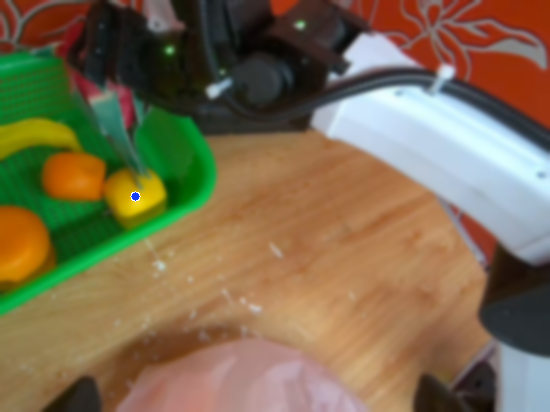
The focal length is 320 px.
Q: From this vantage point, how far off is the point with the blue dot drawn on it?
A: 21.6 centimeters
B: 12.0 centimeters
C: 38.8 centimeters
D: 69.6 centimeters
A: C
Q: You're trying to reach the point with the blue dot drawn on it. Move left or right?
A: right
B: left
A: B
